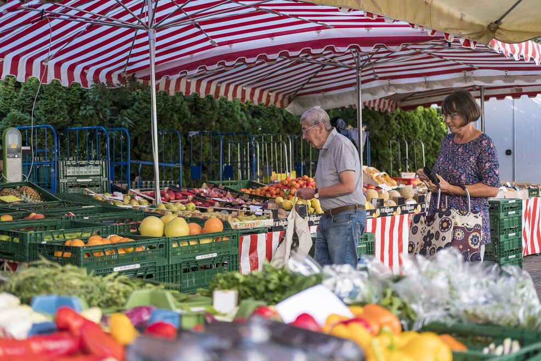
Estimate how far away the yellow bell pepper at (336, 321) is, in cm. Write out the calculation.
Edges: (323, 332), (345, 316)
Real size ~ 8.0 cm
Apparent size = sqrt((345 - 323)**2 + (332 - 316)**2) = 27 px
Focal length ~ 610 px
Depth = focal length * real size / apparent size = 610 * 8.0 / 27 = 180.7 cm
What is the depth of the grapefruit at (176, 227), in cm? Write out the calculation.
Edges: (164, 228), (189, 228)
Real size ~ 16.8 cm
Apparent size = 189 - 164 = 25 px
Depth = focal length * real size / apparent size = 610 * 16.8 / 25 = 409.9 cm
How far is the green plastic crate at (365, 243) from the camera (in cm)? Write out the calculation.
Edges: (366, 232), (366, 255)
Real size ~ 19.8 cm
Apparent size = 255 - 232 = 23 px
Depth = focal length * real size / apparent size = 610 * 19.8 / 23 = 525.1 cm
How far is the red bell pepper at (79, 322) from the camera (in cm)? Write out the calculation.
Edges: (61, 307), (101, 330)
Real size ~ 11.8 cm
Apparent size = sqrt((101 - 61)**2 + (330 - 307)**2) = 46 px
Depth = focal length * real size / apparent size = 610 * 11.8 / 46 = 156.5 cm
